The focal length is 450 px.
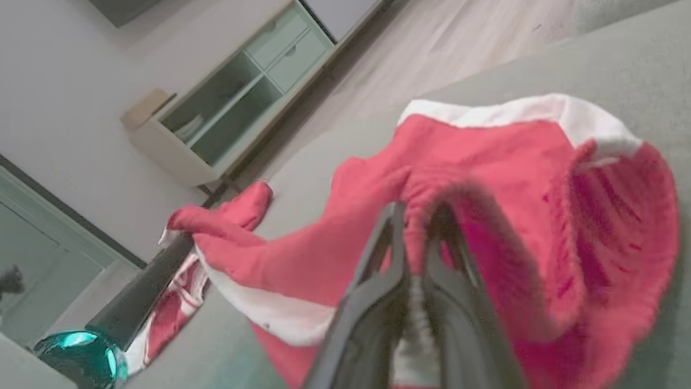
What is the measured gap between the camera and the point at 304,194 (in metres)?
0.509

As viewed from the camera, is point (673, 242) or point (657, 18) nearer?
point (673, 242)

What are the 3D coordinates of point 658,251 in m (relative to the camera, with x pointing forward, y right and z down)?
(0.155, 0.120, 0.022)

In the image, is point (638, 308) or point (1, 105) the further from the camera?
point (1, 105)

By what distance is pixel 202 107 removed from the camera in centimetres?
218.5

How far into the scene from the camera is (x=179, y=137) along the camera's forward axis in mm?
2133

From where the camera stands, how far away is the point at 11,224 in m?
2.733

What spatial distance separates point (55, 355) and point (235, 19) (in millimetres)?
2602

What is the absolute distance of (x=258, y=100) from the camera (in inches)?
90.99

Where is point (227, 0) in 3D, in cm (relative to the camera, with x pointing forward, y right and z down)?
(257.9, -65.4, -108.9)

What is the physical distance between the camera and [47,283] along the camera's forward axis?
2.801 metres

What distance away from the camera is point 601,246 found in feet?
0.554

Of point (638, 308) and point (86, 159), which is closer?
point (638, 308)

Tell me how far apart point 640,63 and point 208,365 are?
40.0 centimetres

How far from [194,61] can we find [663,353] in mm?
2579

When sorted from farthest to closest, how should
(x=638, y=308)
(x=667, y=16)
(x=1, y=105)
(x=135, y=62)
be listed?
1. (x=135, y=62)
2. (x=1, y=105)
3. (x=667, y=16)
4. (x=638, y=308)

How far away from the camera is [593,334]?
0.472 feet

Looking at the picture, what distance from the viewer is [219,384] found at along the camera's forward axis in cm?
36.3

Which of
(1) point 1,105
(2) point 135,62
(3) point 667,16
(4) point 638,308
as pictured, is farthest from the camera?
(2) point 135,62

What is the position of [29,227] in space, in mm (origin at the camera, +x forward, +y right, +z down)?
(2775, -1775, 184)

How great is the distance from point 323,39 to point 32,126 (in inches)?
54.67

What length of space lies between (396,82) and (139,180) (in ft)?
4.266

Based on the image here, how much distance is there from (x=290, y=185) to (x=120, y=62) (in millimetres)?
2027
